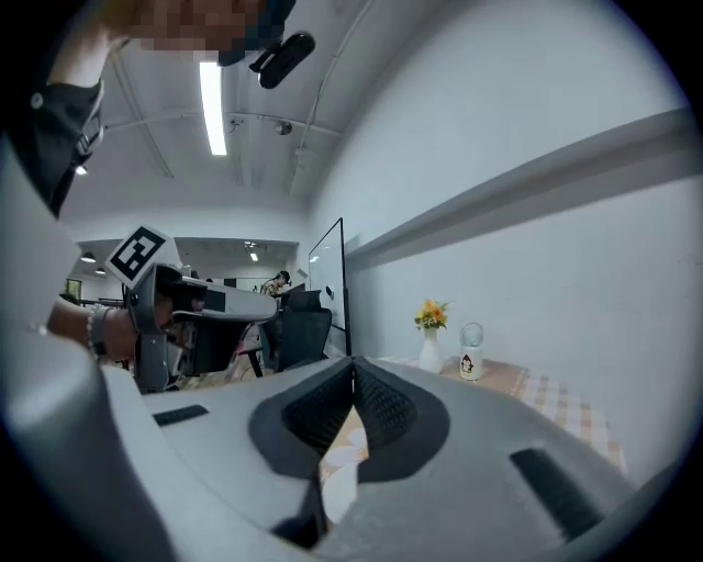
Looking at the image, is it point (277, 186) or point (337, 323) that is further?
point (277, 186)

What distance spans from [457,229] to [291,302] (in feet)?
4.078

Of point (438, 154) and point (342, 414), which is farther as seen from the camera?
point (438, 154)

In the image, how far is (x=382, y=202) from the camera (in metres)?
1.071

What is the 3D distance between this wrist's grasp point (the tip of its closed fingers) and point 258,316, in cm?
9.5

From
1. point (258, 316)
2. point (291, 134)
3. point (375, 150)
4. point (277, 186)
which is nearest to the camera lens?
point (258, 316)

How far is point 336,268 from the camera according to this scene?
1.294 metres

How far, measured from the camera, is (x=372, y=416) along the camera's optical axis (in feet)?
0.259

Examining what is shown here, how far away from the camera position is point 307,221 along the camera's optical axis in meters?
2.993

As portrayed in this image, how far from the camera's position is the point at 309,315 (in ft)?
3.968

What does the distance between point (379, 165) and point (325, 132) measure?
1.079 meters

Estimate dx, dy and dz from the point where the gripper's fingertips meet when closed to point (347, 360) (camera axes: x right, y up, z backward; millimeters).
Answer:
(3, -3, 6)

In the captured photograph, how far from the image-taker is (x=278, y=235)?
2.698 metres

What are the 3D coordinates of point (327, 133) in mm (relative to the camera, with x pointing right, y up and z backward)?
(-297, 1638, -1560)

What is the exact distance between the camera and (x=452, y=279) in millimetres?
786

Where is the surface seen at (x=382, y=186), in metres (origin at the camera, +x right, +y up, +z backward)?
(0.204, 0.621, -1.066)

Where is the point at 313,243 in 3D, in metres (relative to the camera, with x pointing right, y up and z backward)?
(-0.623, 0.495, -2.515)

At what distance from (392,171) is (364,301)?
3.510 feet

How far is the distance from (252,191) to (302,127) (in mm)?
1551

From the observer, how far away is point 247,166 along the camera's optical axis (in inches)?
80.83

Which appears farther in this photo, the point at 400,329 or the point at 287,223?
the point at 287,223

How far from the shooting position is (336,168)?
70.35 inches

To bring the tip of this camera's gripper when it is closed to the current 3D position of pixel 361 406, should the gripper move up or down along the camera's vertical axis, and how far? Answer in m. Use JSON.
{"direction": "down", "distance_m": 0.032}

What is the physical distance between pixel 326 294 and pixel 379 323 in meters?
0.500

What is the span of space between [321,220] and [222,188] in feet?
6.359

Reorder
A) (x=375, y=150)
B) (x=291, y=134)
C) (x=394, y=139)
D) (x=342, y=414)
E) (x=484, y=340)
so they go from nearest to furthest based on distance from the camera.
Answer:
1. (x=342, y=414)
2. (x=484, y=340)
3. (x=394, y=139)
4. (x=375, y=150)
5. (x=291, y=134)

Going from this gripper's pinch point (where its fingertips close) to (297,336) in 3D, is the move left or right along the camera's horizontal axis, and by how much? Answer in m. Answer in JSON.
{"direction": "left", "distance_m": 0.420}
